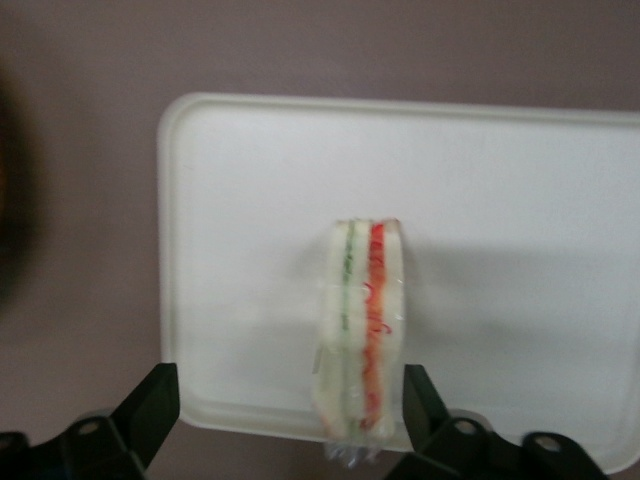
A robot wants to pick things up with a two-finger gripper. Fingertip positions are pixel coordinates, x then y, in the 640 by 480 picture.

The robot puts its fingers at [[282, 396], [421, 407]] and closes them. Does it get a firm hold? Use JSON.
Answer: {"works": true}

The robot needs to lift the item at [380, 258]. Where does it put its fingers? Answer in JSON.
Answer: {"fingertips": [[299, 364], [410, 391]]}

